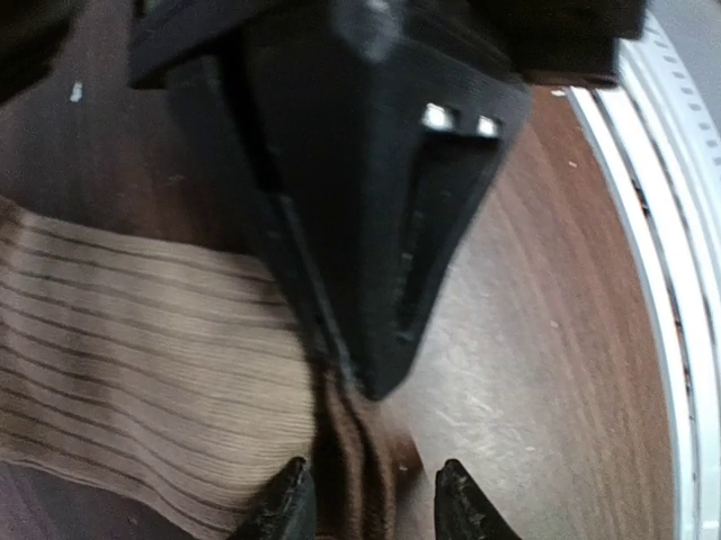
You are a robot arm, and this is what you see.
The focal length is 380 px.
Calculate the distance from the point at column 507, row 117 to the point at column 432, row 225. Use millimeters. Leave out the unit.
29

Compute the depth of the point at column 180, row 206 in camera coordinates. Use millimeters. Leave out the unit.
99

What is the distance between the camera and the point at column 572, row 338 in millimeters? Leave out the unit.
118

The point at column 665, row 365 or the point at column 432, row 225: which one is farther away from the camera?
point at column 665, row 365

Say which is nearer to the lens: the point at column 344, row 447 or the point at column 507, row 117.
point at column 507, row 117

